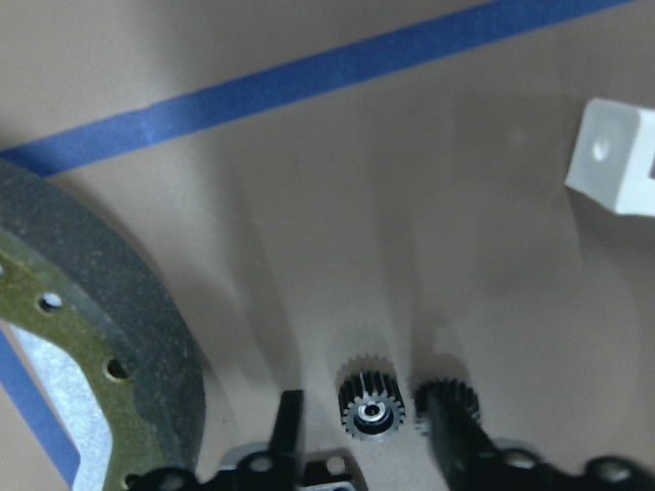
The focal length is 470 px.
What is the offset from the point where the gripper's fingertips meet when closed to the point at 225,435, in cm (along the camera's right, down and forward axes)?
(-4.9, 0.9, 0.7)

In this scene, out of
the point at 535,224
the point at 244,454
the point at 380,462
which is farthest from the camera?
the point at 380,462

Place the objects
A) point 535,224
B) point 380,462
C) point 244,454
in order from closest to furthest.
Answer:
point 244,454, point 535,224, point 380,462

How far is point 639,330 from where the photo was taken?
0.16m

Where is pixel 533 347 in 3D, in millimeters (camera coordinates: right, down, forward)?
(70, 34, 164)

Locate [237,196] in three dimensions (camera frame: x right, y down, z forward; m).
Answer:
(-0.027, -0.015, 0.137)

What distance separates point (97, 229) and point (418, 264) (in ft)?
0.31

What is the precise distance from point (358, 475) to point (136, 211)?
12.4cm

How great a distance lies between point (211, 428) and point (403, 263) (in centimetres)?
8.9

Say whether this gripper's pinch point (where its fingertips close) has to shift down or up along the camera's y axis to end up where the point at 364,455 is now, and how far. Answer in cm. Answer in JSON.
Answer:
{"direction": "down", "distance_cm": 2.0}

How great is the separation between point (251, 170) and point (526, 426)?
13.6 centimetres

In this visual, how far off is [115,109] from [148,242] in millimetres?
38

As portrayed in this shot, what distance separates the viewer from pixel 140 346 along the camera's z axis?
4.70 inches

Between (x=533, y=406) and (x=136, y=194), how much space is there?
6.04 inches

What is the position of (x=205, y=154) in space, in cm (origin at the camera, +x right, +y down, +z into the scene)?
(-3.5, -2.6, 13.2)

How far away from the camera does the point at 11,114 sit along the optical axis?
125 mm

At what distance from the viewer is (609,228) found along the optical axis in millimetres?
149

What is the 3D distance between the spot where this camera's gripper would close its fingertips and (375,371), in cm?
1.5

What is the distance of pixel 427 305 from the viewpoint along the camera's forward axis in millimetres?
155

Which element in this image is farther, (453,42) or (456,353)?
(456,353)

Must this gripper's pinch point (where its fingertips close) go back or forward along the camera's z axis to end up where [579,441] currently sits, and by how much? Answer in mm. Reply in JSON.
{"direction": "forward", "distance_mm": 20}

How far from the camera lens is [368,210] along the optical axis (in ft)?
0.47

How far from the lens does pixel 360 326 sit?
15.6cm

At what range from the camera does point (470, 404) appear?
0.537 feet

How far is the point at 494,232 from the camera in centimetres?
14.7

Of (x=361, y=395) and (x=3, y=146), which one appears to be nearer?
(x=3, y=146)

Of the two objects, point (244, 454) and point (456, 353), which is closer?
point (244, 454)
